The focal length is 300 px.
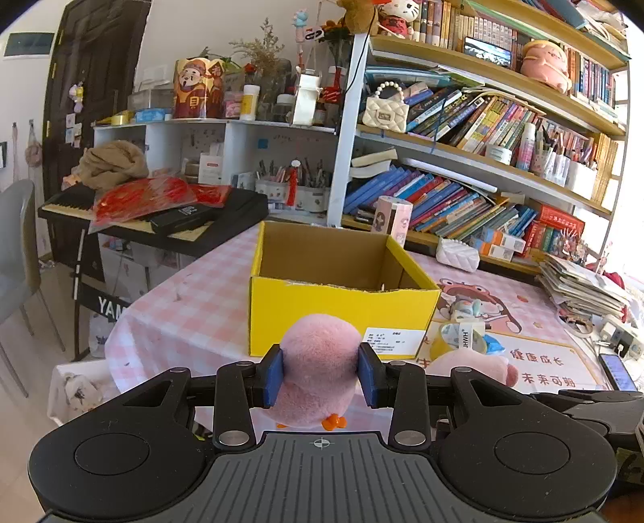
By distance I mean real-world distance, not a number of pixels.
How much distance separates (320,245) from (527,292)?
2.101 ft

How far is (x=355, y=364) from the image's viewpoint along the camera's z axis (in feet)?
0.444

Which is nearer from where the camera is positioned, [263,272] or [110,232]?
[263,272]

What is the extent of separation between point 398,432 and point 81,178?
4.500 feet

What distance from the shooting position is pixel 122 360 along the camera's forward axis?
1.416 feet

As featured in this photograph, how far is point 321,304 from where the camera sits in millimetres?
350

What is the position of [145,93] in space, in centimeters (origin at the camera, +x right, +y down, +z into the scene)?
(-72.1, -74.6, 88.6)

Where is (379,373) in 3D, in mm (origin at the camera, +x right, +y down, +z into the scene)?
(20, 34, 104)

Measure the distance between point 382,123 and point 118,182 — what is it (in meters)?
0.946

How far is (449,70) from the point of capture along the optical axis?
0.621m

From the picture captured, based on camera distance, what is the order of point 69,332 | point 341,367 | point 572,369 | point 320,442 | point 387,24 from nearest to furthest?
1. point 320,442
2. point 341,367
3. point 572,369
4. point 387,24
5. point 69,332

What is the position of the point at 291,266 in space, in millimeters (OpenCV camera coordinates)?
(-59, -20, 554)

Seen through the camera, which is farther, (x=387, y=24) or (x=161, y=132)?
(x=161, y=132)

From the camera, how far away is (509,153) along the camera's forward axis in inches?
27.12

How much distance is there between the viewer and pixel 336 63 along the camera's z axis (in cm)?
81.8

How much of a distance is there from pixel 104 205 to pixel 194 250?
1.382 ft

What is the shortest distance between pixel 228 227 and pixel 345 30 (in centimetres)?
74.7

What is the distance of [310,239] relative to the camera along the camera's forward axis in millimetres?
537

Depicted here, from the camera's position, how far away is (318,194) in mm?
1024

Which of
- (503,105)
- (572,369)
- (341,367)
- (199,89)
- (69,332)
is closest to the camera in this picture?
(341,367)

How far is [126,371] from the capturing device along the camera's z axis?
1.451 feet

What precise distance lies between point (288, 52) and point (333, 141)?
397 mm
